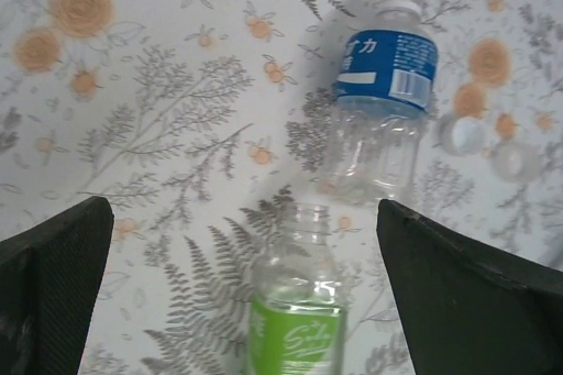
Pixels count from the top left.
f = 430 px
Query: Robot hand: nearer to the blue-label bottle @ (383, 75) or to the green-label bottle @ (298, 344)?
Result: green-label bottle
